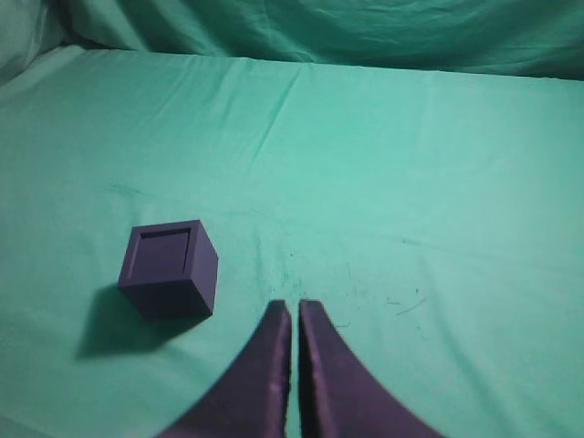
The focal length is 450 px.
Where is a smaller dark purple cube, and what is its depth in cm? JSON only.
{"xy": [169, 268], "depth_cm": 46.4}
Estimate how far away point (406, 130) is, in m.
0.66
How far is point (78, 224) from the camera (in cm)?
63.9
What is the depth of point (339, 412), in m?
0.07
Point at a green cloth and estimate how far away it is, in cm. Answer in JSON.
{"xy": [411, 200], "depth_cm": 57.8}
